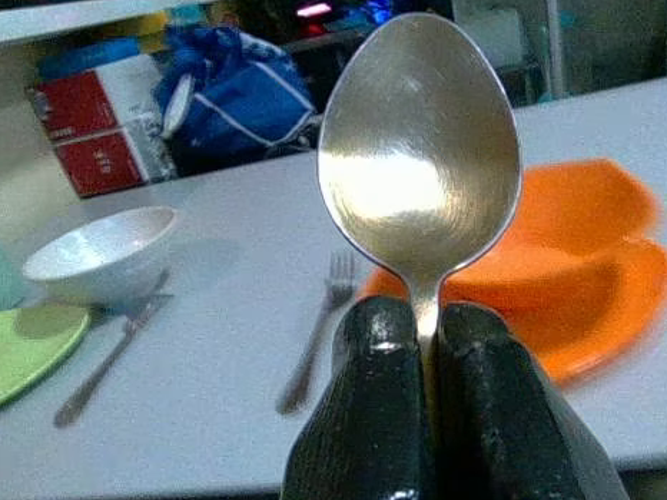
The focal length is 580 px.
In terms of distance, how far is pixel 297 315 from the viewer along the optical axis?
454 mm

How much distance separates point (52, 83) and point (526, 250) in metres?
0.896

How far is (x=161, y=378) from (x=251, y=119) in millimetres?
678

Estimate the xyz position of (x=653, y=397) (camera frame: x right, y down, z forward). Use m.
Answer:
(0.158, 0.073, 0.272)

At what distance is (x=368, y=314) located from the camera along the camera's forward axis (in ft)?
0.280

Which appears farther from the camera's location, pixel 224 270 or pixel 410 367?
pixel 224 270

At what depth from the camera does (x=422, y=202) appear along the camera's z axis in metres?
0.118

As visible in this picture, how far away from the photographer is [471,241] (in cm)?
11.6

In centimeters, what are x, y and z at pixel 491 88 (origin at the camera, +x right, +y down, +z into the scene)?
(3.4, -3.4, 12.3)

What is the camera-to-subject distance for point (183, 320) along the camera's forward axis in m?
0.504

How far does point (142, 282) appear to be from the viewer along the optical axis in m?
0.565

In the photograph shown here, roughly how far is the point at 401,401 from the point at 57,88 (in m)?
1.100

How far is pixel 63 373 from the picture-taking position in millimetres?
481

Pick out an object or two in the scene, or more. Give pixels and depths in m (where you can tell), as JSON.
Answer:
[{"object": "fork", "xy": [314, 335], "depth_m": 0.421}, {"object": "orange bowl", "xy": [564, 215]}, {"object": "gold spoon", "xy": [420, 172], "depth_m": 0.121}, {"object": "orange plate", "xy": [621, 314], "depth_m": 0.321}]

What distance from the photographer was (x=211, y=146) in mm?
1055

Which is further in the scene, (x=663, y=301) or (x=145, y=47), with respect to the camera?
(x=145, y=47)

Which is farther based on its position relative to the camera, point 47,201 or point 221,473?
point 47,201

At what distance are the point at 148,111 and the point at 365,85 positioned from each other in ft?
3.331
